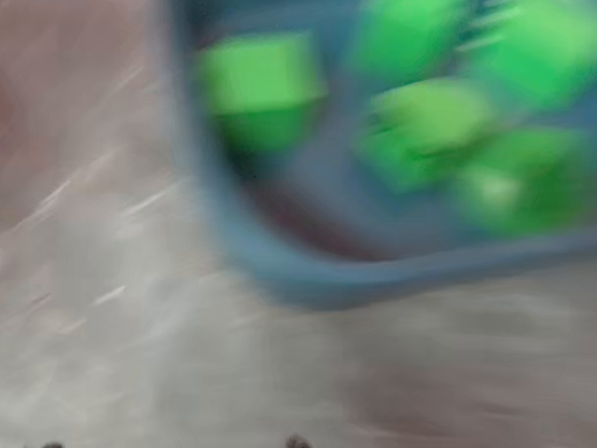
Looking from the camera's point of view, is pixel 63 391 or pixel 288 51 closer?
pixel 63 391

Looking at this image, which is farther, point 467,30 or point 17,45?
point 467,30

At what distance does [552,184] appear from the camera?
0.258 m

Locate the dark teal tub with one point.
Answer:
[470,262]

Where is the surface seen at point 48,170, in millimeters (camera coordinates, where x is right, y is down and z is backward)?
(-108, -21, -243)

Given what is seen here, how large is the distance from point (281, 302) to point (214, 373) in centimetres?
3.6

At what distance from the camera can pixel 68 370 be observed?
0.703 ft

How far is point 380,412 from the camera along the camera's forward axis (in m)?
0.235

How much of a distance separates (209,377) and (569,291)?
14.6cm

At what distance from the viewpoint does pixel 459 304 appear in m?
0.259

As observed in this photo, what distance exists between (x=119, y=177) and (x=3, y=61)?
0.084 metres

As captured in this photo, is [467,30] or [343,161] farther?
[467,30]

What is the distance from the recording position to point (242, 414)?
0.733ft

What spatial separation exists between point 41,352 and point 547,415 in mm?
183

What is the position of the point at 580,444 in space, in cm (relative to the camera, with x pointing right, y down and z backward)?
(9.3, 6.9, -24.7)

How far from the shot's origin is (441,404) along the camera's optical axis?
241mm

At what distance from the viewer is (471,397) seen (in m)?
0.245

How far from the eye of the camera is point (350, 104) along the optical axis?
0.285 metres
